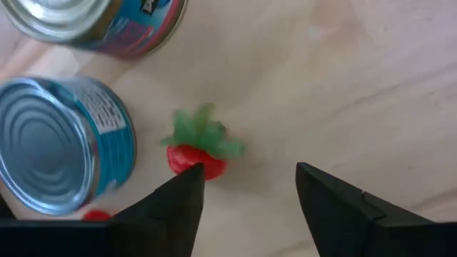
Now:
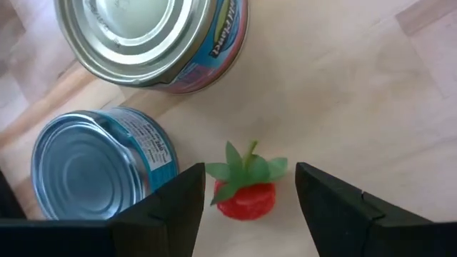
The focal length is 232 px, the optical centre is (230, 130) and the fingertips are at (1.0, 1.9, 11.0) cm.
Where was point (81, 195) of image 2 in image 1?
[36, 162]
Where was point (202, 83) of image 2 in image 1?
[146, 45]
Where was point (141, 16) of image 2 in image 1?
out of view
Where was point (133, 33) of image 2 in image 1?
out of view
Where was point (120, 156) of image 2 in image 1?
[68, 121]
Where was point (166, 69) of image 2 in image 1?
[93, 24]
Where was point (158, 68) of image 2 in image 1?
[85, 23]
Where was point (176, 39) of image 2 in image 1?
out of view
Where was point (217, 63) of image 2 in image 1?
[155, 22]
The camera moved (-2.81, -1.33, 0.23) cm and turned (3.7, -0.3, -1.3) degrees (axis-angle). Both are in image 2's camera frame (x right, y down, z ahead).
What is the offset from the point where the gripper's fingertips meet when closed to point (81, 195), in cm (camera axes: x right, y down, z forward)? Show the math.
Match in image 1: (36, 162)
Lens distortion: small
With the camera's turn undone = (36, 162) rotated by (-3.7, 0.3, 1.3) degrees = (35, 173)
Shift in x = 35 − 81 = -46 px
Pixels from centre = 35 − 230 = -195 px
Depth = (focal length × move right − pixels from centre × move ahead) / shift = (232 × (-2.81) − (-195) × 0.23) / (-46) = (-651.92 − (-44.85)) / (-46) = -607.07 / (-46) = 13.2 cm
Right of the camera = (x − centre x) × depth / focal length = (81 − 230) × 13.2 / 232 = -8.5 cm
Down from the camera = (y − centre y) × depth / focal length = (195 − 130) × 13.2 / 232 = 3.7 cm
From the fingertips = (right, down, depth) − fingertips = (-8.5, 3.7, 13.2) − (1.0, 1.9, 11.0) = (-9.5, 1.8, 2.2) cm
If I closed now, would that point be between the fingertips? no
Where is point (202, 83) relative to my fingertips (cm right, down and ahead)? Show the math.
Match in image 1: (146, 45)
Lens distortion: small
With the camera's turn undone = (146, 45) rotated by (-3.7, 0.3, 1.3) degrees = (151, 60)
Shift in x = 151 − 202 = -51 px
Pixels from centre = 151 − 230 = -79 px
Depth = (focal length × move right − pixels from centre × move ahead) / shift = (232 × (-2.81) − (-79) × 0.23) / (-51) = (-651.92 − (-18.17)) / (-51) = -633.75 / (-51) = 12.4 cm
Right of the camera = (x − centre x) × depth / focal length = (202 − 230) × 12.4 / 232 = -1.5 cm
Down from the camera = (y − centre y) × depth / focal length = (83 − 130) × 12.4 / 232 = -2.5 cm
From the fingertips = (right, down, depth) − fingertips = (-1.5, -2.5, 12.4) − (1.0, 1.9, 11.0) = (-2.5, -4.4, 1.4) cm
If I closed now, would that point be between the fingertips? no
